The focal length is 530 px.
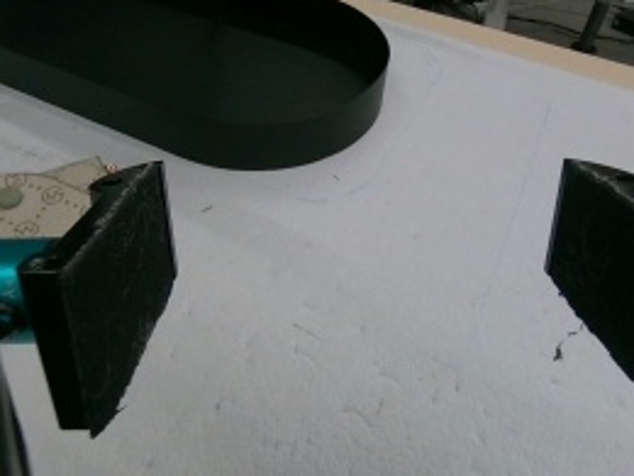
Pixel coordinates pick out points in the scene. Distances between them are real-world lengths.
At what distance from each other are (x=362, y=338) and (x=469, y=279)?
0.188 ft

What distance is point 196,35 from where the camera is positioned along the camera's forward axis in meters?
0.363

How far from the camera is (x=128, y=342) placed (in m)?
0.088

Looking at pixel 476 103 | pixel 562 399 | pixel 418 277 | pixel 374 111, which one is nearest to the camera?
pixel 562 399

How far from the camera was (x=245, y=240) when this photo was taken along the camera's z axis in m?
0.241

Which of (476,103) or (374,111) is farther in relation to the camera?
(476,103)

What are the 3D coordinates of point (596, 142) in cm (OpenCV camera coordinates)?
(16.1, -5.5, 30.3)

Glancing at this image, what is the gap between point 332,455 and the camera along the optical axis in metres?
0.179

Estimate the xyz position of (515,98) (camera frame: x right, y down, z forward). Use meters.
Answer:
(0.125, -0.087, 0.330)

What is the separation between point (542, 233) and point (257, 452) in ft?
0.541

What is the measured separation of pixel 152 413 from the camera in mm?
186

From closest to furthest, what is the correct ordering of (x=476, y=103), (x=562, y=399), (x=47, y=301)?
1. (x=47, y=301)
2. (x=562, y=399)
3. (x=476, y=103)

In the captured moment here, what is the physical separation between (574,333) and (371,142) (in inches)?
5.54

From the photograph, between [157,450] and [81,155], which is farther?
[81,155]

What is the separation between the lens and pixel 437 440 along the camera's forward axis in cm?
18.4

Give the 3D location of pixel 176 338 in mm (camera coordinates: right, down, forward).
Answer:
(-54, 39, 206)

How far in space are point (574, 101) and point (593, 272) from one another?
0.899 ft

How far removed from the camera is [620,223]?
89 millimetres

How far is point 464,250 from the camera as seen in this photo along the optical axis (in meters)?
0.243

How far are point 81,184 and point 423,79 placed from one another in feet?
0.721

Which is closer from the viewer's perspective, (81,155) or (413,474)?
(413,474)

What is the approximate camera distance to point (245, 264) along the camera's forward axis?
23.1 centimetres

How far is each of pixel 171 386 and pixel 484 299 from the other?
0.130 m
